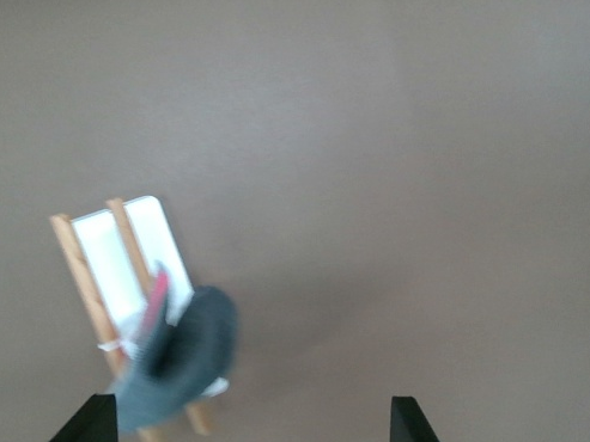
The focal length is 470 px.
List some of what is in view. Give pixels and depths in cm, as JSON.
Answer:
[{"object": "towel", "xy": [181, 362], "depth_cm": 36.0}, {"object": "rack", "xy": [109, 253], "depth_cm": 50.8}]

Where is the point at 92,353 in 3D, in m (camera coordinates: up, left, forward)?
(-0.148, 0.227, 0.510)

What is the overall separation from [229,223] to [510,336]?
0.390 meters

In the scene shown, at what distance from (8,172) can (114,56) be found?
170 mm

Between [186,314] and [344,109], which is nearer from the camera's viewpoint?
[186,314]

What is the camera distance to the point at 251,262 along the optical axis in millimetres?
540

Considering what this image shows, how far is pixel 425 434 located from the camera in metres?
0.123

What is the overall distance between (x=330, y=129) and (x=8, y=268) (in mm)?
392

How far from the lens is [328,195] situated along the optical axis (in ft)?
1.821

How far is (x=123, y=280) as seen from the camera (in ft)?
1.677

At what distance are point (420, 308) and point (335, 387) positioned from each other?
0.143 m

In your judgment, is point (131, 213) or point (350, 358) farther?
point (350, 358)

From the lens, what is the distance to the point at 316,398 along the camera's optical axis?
0.556 metres

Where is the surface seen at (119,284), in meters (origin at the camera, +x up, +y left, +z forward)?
(-0.071, 0.196, 0.509)

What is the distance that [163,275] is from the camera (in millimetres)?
405

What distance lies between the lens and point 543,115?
604mm

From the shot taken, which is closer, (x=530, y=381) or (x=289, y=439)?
(x=289, y=439)

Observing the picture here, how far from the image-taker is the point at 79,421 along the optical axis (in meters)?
0.128
